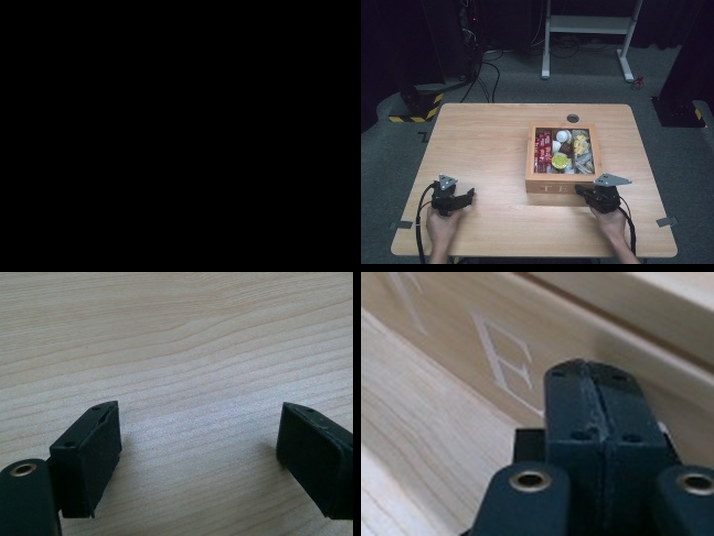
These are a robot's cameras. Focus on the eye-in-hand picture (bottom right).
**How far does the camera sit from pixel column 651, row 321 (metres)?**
0.083

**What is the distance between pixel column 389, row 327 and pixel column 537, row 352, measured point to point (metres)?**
0.112

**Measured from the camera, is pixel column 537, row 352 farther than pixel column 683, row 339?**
yes

